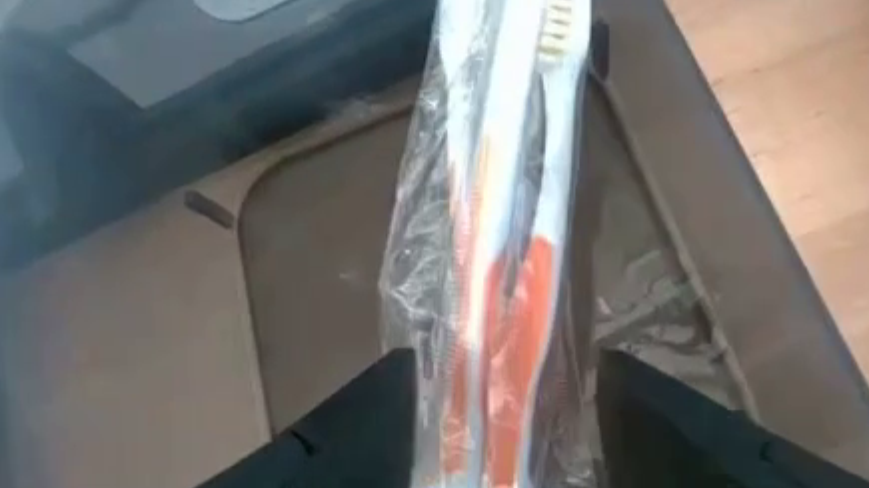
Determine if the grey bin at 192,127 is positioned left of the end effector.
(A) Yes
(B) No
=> (A)
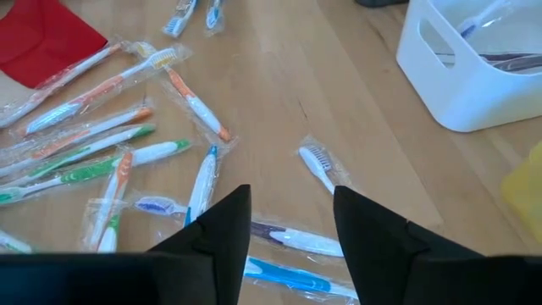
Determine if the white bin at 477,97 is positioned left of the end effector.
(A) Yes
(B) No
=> (B)
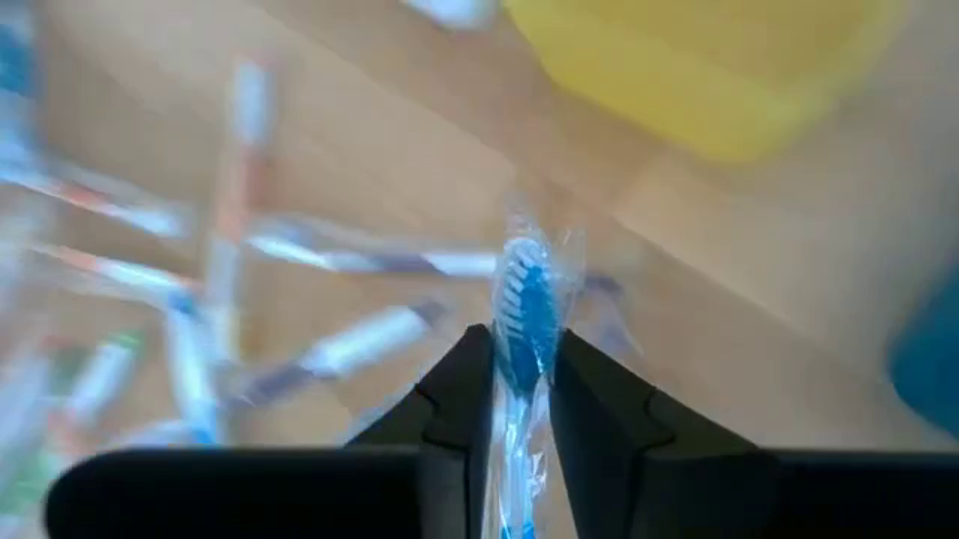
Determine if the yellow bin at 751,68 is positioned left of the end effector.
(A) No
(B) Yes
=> (A)
